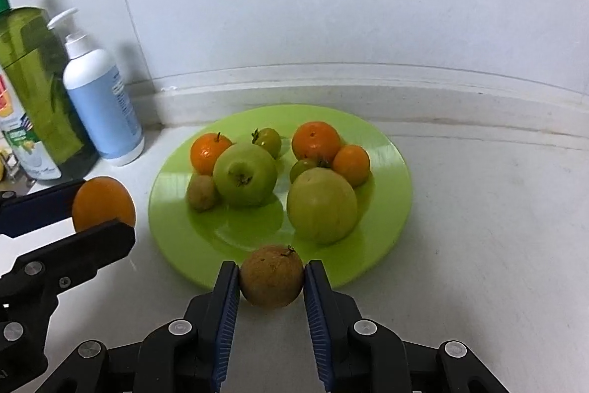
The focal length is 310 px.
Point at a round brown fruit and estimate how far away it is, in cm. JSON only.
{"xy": [271, 276], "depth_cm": 11.0}
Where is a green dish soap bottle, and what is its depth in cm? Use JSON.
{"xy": [19, 94], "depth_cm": 22.7}
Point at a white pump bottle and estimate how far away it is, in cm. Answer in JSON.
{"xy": [101, 104], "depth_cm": 27.1}
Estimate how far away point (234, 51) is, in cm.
31.3
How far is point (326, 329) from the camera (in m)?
0.079
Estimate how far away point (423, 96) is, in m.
0.298
